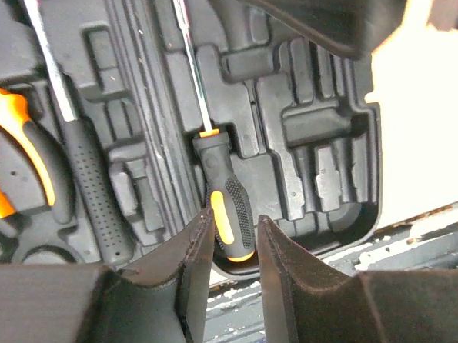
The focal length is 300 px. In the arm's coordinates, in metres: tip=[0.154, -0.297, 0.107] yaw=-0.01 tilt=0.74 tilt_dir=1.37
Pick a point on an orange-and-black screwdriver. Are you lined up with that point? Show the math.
Orange-and-black screwdriver: at (230, 218)
Where the gripper would land if lowered straight down: (221, 196)
Offset right in the image ≈ 0.006 m
Offset up in the image ≈ -0.016 m
Image right, in the arm's axes = (cos(yaw), sin(yaw)) = (cos(-0.01), sin(-0.01)) = (1.000, -0.010)
Image up, in the arm's axes = (-sin(yaw), cos(yaw)) = (0.010, 1.000)
Move = offset right * image right + offset up * image up = 0.006 * (1.000, -0.010) + (-0.016) * (0.010, 1.000) = (0.006, -0.016) m
Target = tip + move = (0.154, -0.297) + (0.006, -0.016) = (0.160, -0.313) m
Length of the move = sqrt(0.006^2 + (-0.016)^2) = 0.017 m
Lined up (within 0.02 m)? 0.017 < 0.02, so yes
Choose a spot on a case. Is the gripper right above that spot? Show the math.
Case: at (324, 149)
Where the gripper would land if lowered straight down: (221, 196)
Offset right in the image ≈ 0.077 m
Offset up in the image ≈ 0.033 m
Image right, in the arm's axes = (cos(yaw), sin(yaw)) = (cos(-0.01), sin(-0.01)) = (1.000, -0.010)
Image up, in the arm's axes = (-sin(yaw), cos(yaw)) = (0.010, 1.000)
Move = offset right * image right + offset up * image up = 0.077 * (1.000, -0.010) + 0.033 * (0.010, 1.000) = (0.077, 0.032) m
Target = tip + move = (0.154, -0.297) + (0.077, 0.032) = (0.231, -0.265) m
Length of the move = sqrt(0.077^2 + 0.032^2) = 0.083 m
Lined up (within 0.02 m)? 0.083 >= 0.02, so no
